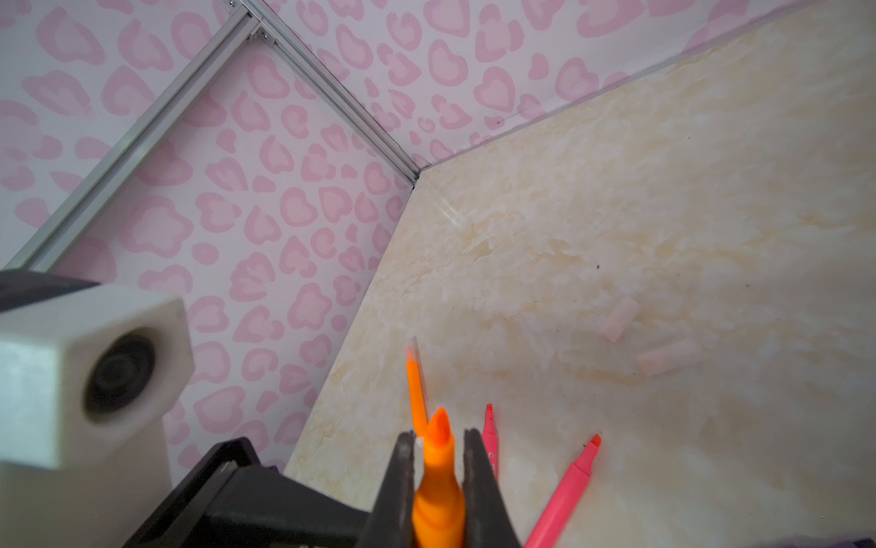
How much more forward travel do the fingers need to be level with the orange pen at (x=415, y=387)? 212 mm
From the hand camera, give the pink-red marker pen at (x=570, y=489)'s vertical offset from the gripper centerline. Down 137 mm
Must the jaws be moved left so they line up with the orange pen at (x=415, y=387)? Yes
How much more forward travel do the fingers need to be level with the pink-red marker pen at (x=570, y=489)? 67 mm
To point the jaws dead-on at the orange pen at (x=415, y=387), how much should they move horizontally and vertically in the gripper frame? Left 21 mm and down 191 mm
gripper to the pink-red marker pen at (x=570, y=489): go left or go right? Right
